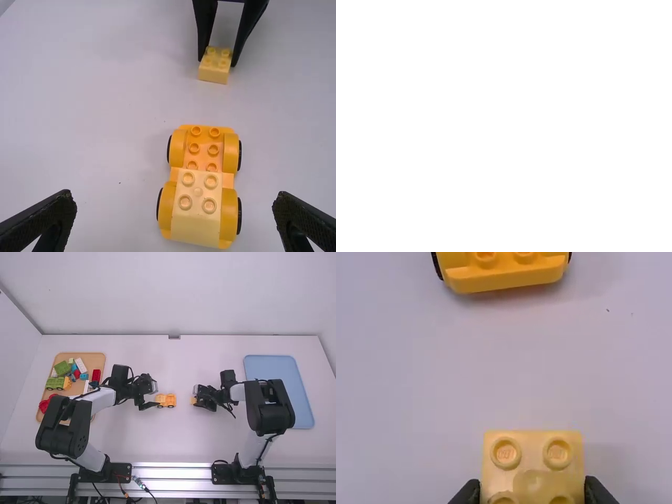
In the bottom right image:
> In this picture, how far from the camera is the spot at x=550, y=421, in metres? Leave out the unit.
0.114
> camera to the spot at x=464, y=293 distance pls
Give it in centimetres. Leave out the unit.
14.3
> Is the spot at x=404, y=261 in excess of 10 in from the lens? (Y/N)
N.
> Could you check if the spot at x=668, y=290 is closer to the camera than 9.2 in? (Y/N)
Y.
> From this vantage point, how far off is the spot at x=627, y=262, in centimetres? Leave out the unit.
14.4
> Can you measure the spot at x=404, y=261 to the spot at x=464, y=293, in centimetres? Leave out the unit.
3.9
